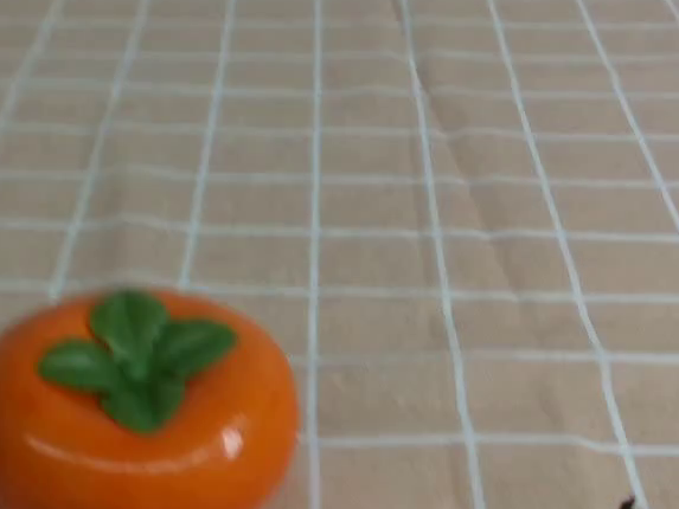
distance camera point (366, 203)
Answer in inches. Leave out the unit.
17.5

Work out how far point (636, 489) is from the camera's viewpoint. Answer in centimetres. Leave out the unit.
32.0

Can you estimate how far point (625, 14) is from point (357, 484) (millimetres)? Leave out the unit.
380

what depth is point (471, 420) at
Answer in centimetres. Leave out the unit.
34.0

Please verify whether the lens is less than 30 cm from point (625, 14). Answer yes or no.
No

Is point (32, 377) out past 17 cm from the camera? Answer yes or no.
Yes

